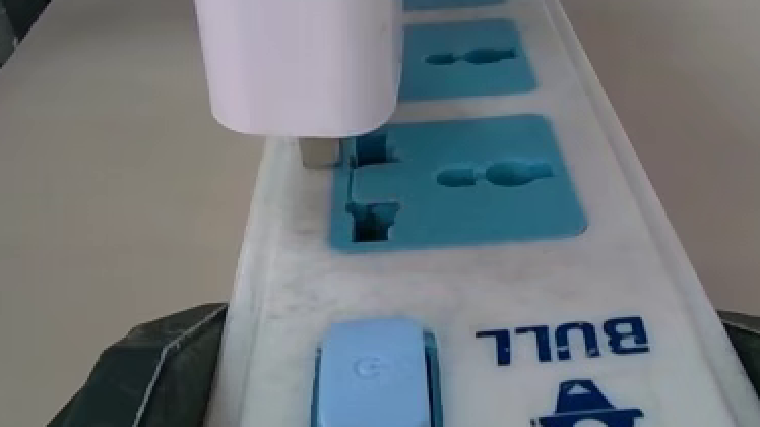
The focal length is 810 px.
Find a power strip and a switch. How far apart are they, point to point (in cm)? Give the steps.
Power strip: pixel (464, 320), depth ≈ 8.6 cm
Switch: pixel (368, 393), depth ≈ 7.5 cm
Offset in the image plane ≈ 1.1 cm
Depth offset = 8.6 − 7.5 = 1.1 cm
Straight-line distance = √(offset in the image plane² + depth offset²) = √(1.1² + 1.1²) = 1.6 cm
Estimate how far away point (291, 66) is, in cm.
8.8
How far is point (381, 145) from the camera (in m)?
0.119
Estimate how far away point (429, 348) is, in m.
0.082
